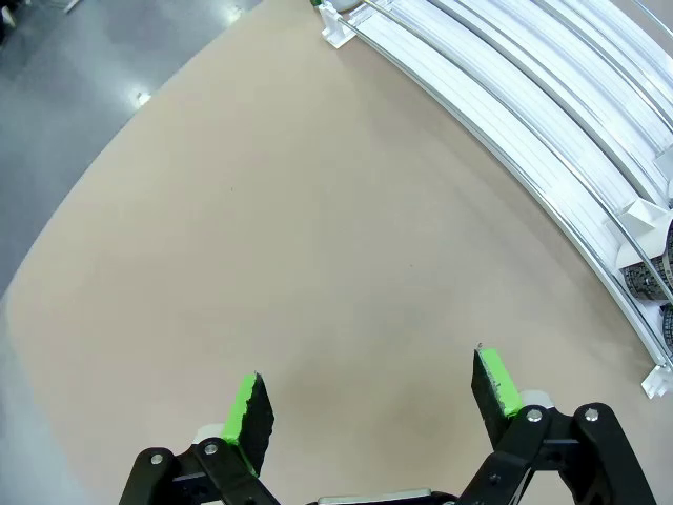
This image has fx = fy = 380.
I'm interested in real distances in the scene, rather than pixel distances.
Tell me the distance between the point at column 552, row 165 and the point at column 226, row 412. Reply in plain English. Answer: It's about 29.8 cm.
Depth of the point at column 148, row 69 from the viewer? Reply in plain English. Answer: Depth: 142.2 cm.
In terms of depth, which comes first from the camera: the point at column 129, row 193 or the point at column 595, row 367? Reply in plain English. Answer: That would be the point at column 595, row 367.
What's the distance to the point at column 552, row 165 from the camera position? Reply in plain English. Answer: 23.0 cm.
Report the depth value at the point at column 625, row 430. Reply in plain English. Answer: I'd estimate 20.9 cm.
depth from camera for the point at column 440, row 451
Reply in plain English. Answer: Depth: 23.5 cm.
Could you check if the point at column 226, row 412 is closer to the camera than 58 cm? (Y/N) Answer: Y
